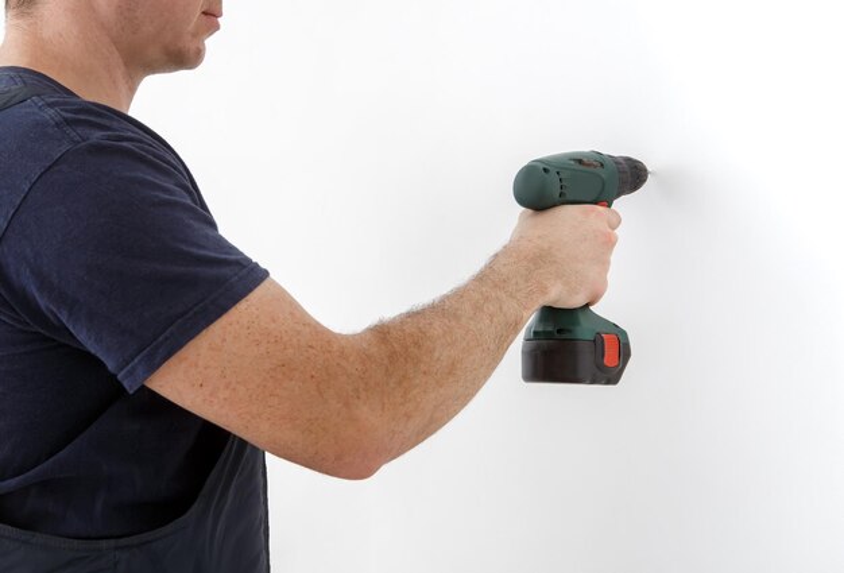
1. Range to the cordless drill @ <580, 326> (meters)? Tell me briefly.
Approximately 1.47 metres.
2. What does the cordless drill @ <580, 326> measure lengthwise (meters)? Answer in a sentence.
It's 0.23 metres long.
